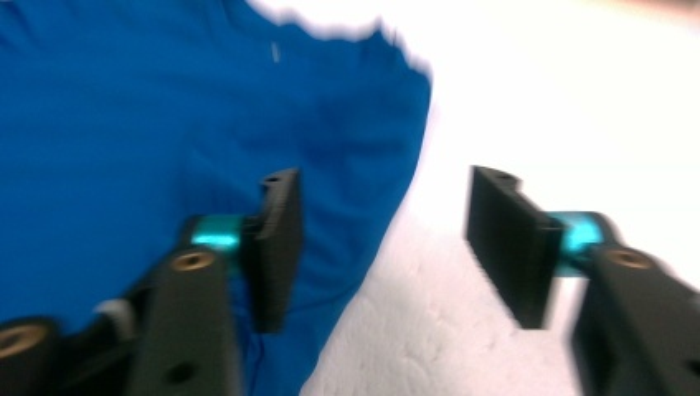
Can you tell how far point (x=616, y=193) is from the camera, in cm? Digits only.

17.7

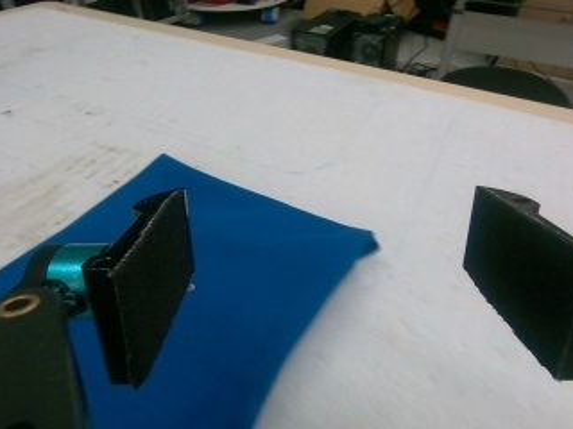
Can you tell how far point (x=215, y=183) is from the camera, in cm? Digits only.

26.7

